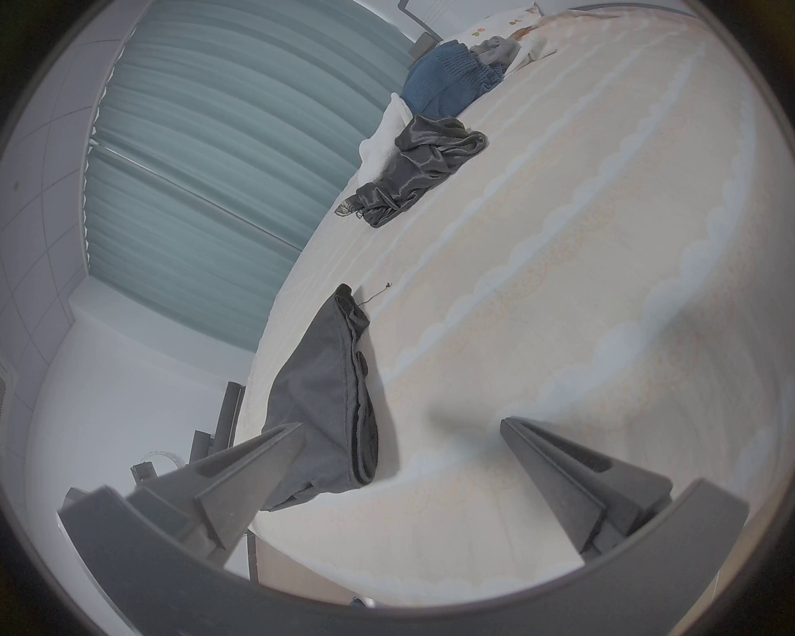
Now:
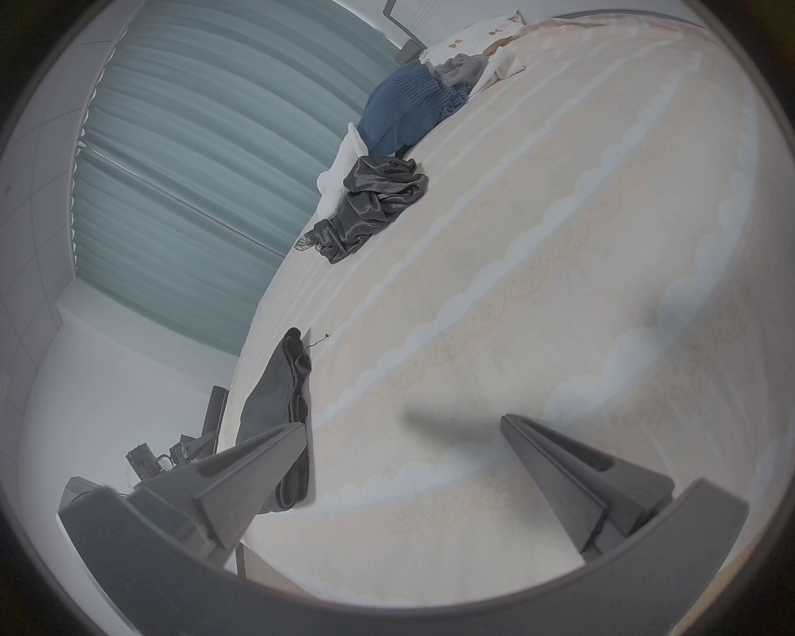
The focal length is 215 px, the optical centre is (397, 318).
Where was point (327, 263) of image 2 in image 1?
[370, 229]
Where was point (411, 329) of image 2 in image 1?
[516, 244]
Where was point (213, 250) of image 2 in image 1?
[229, 245]
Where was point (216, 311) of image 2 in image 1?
[232, 306]
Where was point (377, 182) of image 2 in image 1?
[434, 137]
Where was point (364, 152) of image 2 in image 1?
[411, 116]
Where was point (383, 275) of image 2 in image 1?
[457, 213]
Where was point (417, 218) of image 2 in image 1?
[484, 164]
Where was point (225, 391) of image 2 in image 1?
[241, 387]
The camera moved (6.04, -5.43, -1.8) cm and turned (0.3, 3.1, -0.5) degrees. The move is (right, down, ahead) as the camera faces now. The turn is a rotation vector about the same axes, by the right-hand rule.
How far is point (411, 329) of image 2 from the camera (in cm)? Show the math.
In image 1: (516, 244)
Lens distortion: too large to triangulate
Depth by eye ≈ 14.6 cm
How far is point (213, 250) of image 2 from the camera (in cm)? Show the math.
In image 1: (229, 245)
Lens distortion: too large to triangulate
Depth by eye ≈ 140.6 cm
